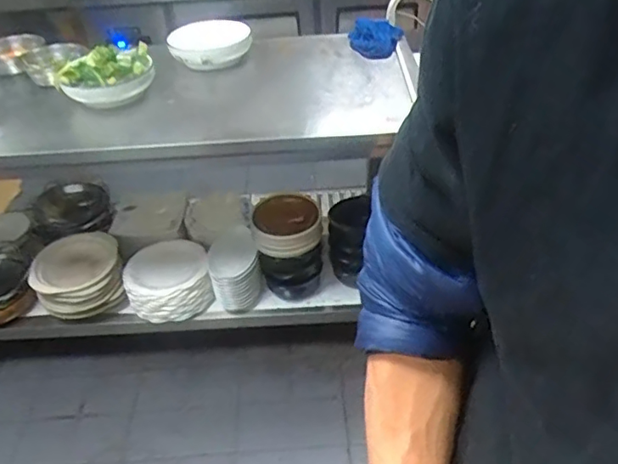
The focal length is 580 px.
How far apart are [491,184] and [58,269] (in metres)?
1.642

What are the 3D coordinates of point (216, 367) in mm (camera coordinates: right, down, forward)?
(-280, 408, 1754)

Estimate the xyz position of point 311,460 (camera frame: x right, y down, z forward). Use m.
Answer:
(0.008, 0.597, 1.524)

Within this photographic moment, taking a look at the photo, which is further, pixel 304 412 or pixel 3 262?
pixel 3 262

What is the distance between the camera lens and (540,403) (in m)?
0.306

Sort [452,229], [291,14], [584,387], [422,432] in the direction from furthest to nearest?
[291,14]
[422,432]
[452,229]
[584,387]

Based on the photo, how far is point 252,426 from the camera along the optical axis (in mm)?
1625

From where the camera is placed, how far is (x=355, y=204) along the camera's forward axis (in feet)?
5.788

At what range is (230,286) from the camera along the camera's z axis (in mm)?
1637

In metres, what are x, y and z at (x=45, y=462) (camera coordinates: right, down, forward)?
(-0.706, 0.617, 1.557)

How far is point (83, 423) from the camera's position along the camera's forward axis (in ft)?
5.401

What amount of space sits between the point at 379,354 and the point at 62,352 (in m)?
1.581

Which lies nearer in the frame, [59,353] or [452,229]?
[452,229]

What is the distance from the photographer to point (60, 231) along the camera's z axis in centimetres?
192.1

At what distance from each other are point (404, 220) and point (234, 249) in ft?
4.635

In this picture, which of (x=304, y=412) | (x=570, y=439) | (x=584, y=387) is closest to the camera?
(x=584, y=387)

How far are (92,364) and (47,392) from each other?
144 mm

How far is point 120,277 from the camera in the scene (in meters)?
1.772

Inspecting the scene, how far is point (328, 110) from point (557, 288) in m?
1.138

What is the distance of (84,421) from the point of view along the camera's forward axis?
165.2cm

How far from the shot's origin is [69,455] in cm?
155.4

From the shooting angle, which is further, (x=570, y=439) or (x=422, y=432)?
(x=422, y=432)

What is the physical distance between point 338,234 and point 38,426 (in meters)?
1.022
